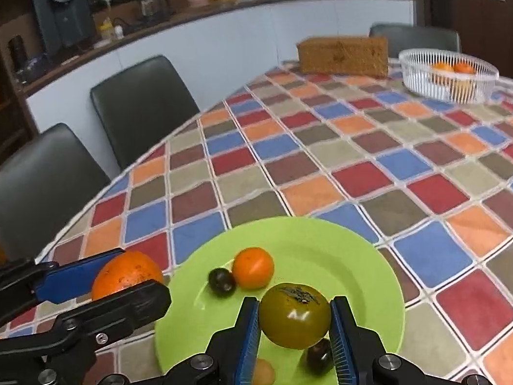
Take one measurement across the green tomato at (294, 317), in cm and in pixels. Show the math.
Actual span ≈ 2.6 cm
Edges: (290, 349), (299, 284)
Apparent span = √((299 - 290)² + (349 - 284)²) = 66 px
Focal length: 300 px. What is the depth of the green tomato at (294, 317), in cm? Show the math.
Depth = focal length · actual span / apparent span = 300 · 2.6 / 66 = 11.8 cm
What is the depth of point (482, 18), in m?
1.38
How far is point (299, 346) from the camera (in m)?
0.11
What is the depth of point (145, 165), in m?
0.52
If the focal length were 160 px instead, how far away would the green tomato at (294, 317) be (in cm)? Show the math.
Depth = focal length · actual span / apparent span = 160 · 2.6 / 66 = 6.3 cm
